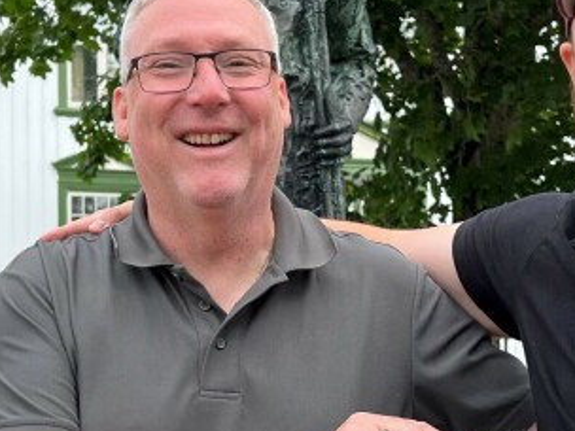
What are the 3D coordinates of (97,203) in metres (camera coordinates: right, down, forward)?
(-3.26, -0.20, 23.10)

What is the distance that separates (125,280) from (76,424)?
0.29m

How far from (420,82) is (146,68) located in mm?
7845

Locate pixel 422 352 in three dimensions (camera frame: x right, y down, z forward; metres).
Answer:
(0.25, 0.25, 2.43)

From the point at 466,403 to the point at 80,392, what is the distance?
699mm

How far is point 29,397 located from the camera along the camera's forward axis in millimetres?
2164

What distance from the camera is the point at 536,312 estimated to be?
2.19 metres

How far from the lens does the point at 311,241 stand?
2.47m

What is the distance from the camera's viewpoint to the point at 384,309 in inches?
96.0

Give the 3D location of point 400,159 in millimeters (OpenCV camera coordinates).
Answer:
(883, -434, 10456)

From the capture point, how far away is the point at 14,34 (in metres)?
12.4

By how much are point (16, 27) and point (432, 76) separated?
4128mm

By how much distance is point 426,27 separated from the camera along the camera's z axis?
965 cm

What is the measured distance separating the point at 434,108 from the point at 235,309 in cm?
788

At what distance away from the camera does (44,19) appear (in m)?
12.0

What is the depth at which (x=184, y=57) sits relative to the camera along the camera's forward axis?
2382 mm

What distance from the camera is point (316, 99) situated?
210 inches

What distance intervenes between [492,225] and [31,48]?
10320 millimetres
